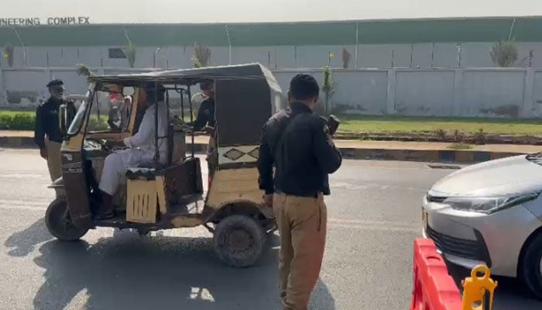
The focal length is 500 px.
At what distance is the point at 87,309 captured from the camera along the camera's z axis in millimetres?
3955

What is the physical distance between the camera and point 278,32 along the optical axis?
35.0 meters

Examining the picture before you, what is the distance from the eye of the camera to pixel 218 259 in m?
5.04

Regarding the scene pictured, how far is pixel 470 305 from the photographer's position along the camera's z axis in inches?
75.8

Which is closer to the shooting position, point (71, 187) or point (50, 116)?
point (71, 187)

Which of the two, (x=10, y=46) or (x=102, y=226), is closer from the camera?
(x=102, y=226)

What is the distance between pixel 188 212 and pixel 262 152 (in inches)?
71.2

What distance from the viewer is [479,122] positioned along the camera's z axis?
19547 mm

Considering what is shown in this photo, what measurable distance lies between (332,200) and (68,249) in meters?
3.89

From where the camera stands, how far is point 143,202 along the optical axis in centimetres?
495

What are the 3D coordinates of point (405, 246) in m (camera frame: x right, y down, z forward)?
(1.48, 1.01, 5.48)

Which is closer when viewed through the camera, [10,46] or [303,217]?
[303,217]

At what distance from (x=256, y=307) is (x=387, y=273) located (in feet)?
4.67

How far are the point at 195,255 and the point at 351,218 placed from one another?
2355 mm

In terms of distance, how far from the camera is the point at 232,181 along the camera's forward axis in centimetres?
486

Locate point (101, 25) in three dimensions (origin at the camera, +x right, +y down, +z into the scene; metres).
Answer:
(-12.43, -9.53, 36.56)

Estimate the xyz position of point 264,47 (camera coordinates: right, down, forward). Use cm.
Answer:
(-46, -753, 3494)

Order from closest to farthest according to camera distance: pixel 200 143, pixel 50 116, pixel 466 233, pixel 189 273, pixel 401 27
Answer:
pixel 466 233
pixel 189 273
pixel 50 116
pixel 200 143
pixel 401 27

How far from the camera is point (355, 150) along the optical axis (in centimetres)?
1280

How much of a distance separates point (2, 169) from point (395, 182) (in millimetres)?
7810

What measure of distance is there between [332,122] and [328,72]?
18.9 meters

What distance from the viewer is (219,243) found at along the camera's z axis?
16.0 feet

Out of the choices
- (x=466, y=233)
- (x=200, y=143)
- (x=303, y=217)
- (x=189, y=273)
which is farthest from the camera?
(x=200, y=143)
